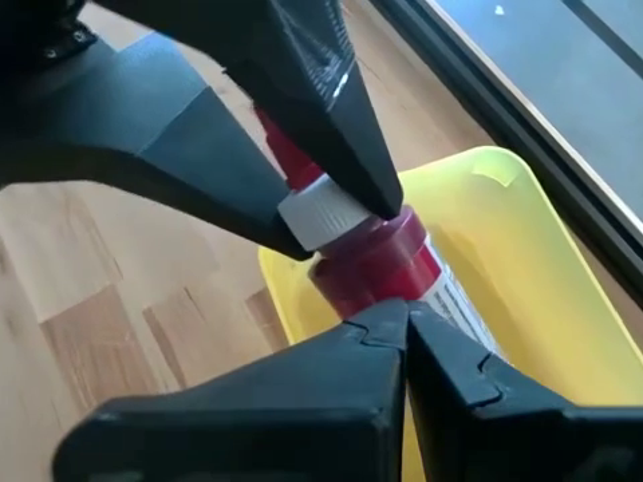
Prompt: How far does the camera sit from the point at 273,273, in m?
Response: ~0.231 meters

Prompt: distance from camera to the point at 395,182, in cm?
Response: ~10.9 centimeters

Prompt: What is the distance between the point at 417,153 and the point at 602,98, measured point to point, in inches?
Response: ~56.3 inches

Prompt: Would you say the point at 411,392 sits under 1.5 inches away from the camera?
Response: No

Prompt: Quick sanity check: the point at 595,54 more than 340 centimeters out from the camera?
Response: No

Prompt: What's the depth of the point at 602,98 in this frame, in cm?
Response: ~133.0 centimeters

